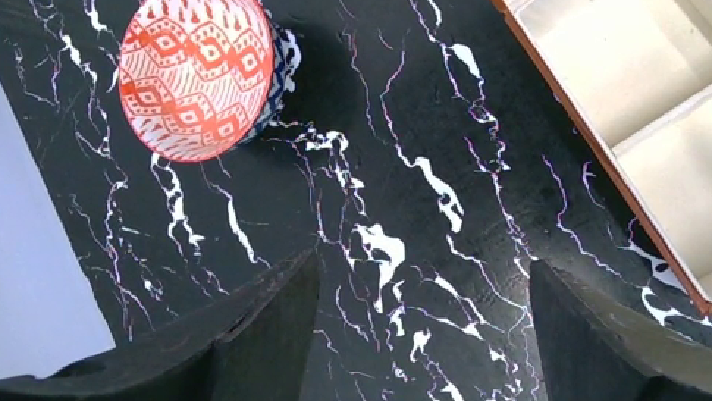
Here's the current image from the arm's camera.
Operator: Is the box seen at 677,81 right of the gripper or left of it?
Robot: Right.
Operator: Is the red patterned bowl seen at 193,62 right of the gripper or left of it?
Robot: Left.
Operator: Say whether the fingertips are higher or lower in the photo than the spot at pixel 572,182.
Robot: Lower.
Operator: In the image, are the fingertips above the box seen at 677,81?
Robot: No.
